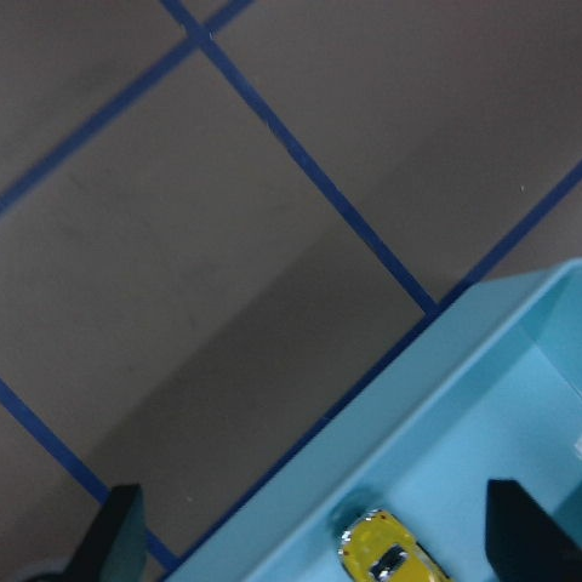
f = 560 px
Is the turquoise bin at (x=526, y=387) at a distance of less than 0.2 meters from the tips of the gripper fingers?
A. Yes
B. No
B
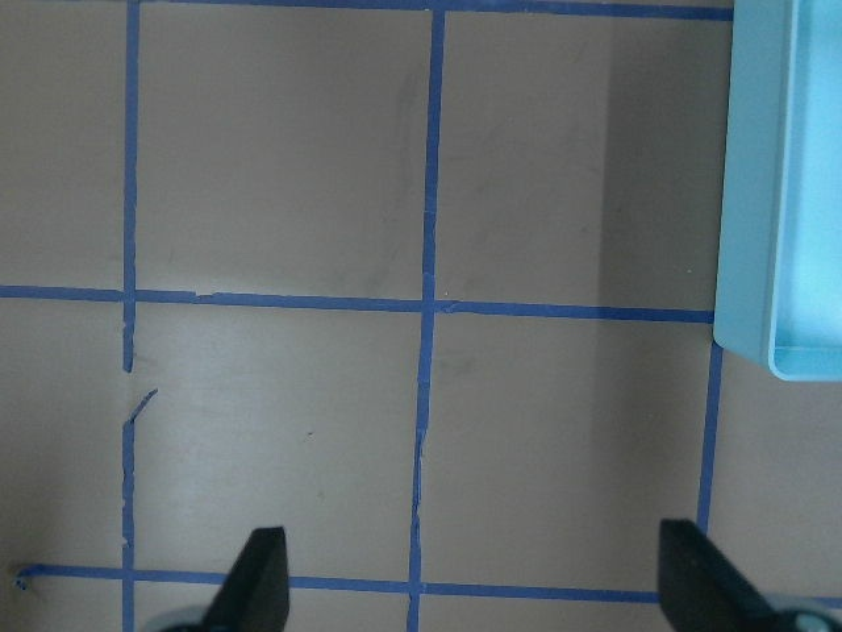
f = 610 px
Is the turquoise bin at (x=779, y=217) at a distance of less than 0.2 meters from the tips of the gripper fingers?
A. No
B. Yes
A
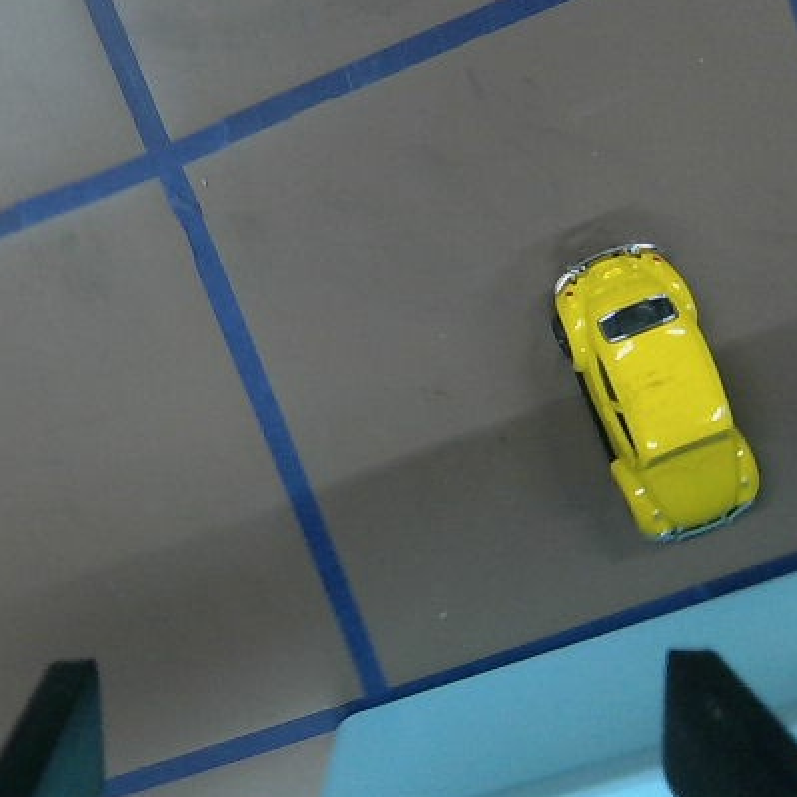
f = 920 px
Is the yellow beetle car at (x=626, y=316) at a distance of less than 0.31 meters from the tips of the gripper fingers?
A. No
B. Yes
B
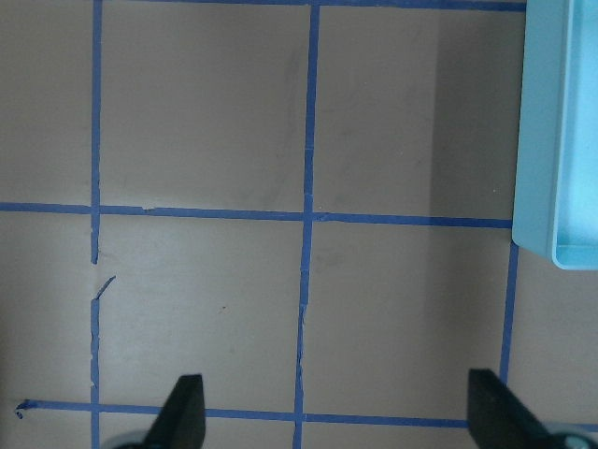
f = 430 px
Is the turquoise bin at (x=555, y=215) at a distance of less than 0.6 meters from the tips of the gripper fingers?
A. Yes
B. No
A
